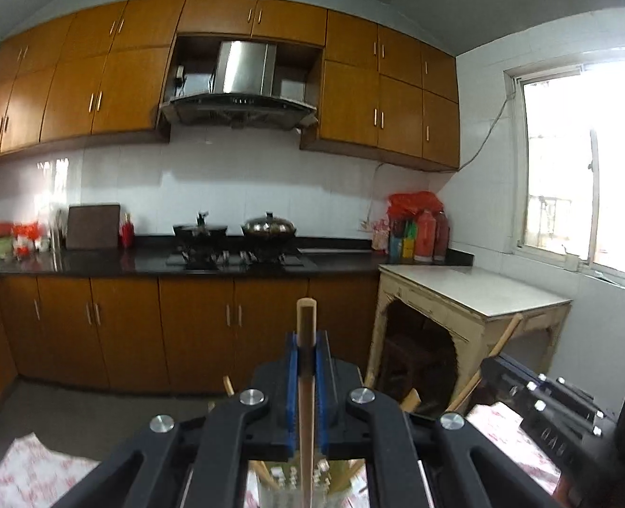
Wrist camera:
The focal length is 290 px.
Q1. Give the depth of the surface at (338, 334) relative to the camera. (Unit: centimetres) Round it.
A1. 157 centimetres

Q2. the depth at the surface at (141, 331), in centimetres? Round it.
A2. 123 centimetres

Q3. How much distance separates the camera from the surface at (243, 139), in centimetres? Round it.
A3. 177 centimetres

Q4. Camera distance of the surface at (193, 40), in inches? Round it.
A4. 50 inches

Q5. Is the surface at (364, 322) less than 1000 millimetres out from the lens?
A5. no

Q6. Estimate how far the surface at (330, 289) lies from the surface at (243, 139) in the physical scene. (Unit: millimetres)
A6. 1113 millimetres

